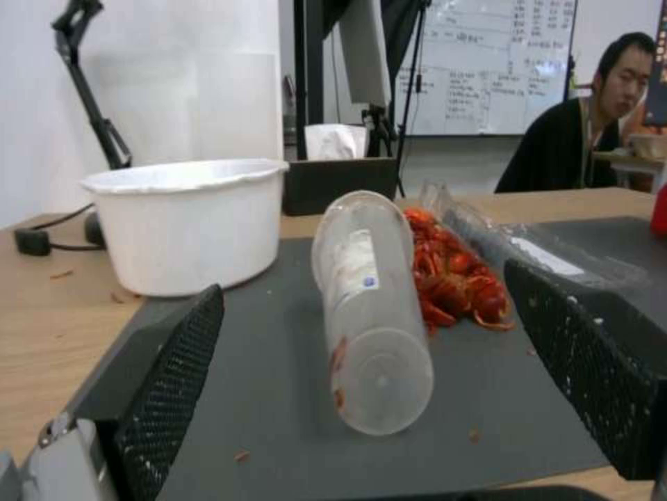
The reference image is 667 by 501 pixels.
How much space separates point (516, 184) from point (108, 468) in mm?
2028

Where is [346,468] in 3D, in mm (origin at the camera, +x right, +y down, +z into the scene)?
(7, 88, 184)

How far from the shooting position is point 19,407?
228 mm

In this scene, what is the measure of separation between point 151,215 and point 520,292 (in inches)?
12.38

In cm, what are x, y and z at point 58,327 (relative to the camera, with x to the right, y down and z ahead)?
(-25.9, 5.2, 31.5)

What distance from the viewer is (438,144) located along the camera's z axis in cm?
274.4

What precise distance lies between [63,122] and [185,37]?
272 millimetres

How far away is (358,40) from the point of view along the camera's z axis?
1.344 meters

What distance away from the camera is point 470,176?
2.866m

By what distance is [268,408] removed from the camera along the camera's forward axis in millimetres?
222

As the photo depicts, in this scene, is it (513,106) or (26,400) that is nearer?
(26,400)

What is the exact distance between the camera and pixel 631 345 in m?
0.074

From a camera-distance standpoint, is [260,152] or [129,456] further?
[260,152]

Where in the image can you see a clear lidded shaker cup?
[368, 314]

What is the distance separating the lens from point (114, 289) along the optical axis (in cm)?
38.3

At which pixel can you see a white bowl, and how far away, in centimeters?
(185, 223), 32.6 centimeters

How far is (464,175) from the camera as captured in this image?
2.854 meters

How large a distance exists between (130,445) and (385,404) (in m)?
0.149

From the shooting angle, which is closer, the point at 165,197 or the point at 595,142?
the point at 165,197
